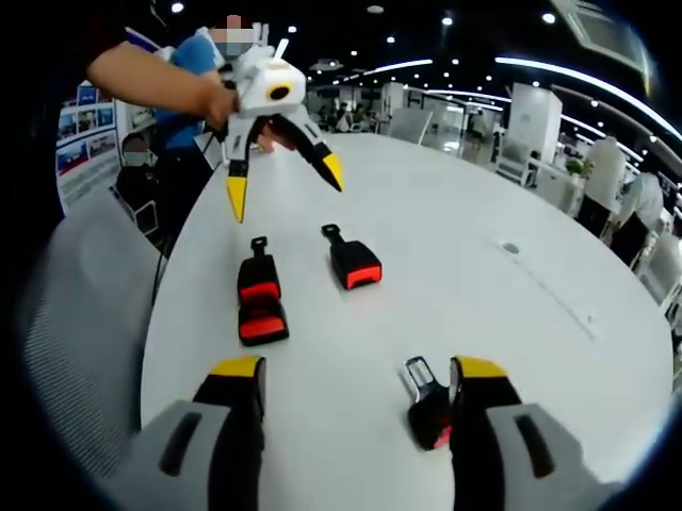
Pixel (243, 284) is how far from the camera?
Roughly 230 mm.
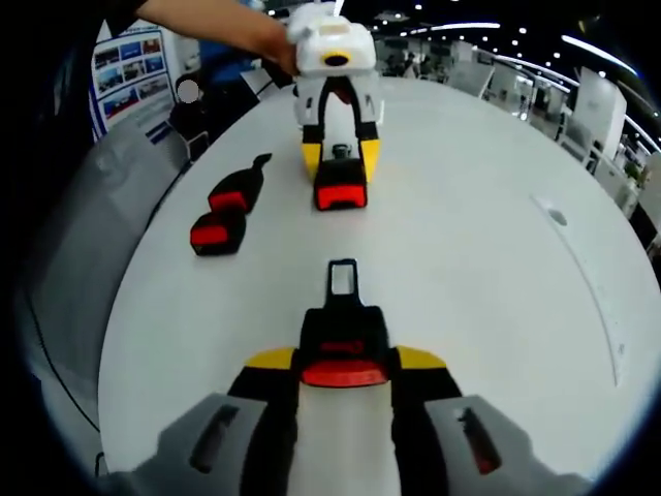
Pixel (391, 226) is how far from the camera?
Roughly 192 mm.
